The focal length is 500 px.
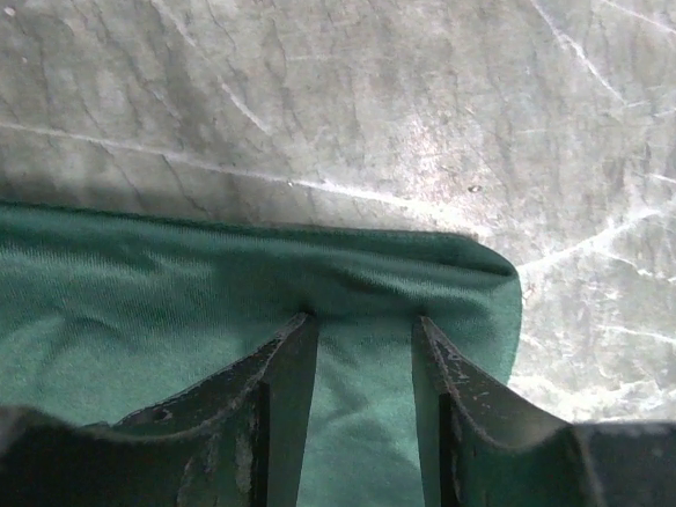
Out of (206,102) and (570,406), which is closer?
(206,102)

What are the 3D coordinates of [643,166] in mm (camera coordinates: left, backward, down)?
(-107, -166, -31)

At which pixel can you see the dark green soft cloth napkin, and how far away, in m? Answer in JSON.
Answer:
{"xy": [67, 298], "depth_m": 0.143}

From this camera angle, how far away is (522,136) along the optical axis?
154 millimetres

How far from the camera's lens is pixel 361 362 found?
0.166m

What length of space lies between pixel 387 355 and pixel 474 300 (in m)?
0.034

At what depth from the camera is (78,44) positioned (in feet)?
0.414

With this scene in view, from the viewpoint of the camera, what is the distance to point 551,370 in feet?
0.612

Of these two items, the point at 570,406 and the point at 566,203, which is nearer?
the point at 566,203

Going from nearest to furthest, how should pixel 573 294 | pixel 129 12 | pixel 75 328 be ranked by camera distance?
pixel 129 12 < pixel 75 328 < pixel 573 294

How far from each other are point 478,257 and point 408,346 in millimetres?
38

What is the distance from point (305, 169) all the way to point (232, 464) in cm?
9.3

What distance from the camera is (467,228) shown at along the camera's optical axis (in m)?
0.161

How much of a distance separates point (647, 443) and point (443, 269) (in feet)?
0.425

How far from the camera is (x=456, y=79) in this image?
0.475 ft

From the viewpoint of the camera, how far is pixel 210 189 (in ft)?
0.467

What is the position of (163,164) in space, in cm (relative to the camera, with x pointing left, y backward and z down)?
(4.6, -13.8, -2.4)

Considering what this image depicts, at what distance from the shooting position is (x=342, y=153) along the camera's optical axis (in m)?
0.146
